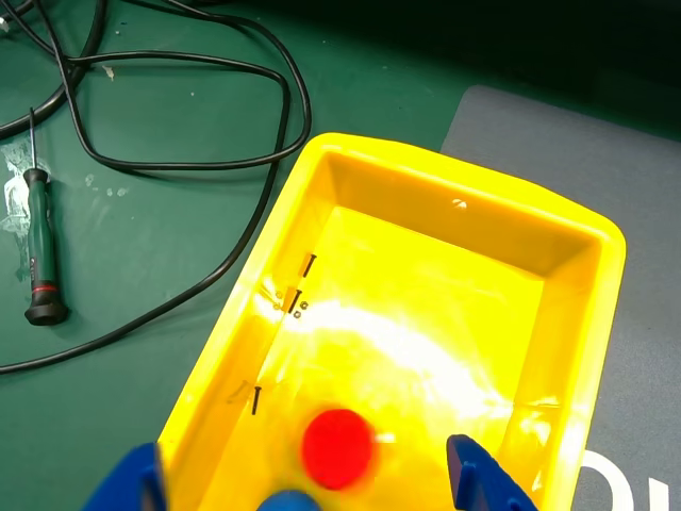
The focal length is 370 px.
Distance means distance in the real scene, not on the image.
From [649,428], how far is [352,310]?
0.161 meters

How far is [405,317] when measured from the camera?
209 millimetres

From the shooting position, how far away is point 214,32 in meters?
0.289

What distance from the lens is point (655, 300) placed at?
20.4 centimetres

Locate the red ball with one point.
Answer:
[338, 447]

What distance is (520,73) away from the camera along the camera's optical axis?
10.15 inches

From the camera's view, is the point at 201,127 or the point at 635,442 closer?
the point at 635,442

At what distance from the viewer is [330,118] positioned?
0.843 feet

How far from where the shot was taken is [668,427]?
7.15 inches

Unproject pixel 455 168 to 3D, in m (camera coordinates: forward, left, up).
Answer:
(0.183, -0.058, 0.045)

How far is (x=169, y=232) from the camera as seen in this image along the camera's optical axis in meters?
0.241

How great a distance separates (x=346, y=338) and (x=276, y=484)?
0.268 feet

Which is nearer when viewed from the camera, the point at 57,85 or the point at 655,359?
the point at 655,359

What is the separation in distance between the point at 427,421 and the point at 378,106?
20.1 centimetres

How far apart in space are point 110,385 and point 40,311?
62 mm

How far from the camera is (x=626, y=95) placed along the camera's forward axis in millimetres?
246

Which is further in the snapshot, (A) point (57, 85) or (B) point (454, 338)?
(A) point (57, 85)

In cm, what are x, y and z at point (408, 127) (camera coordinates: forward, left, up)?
(25.0, -4.7, 9.0)
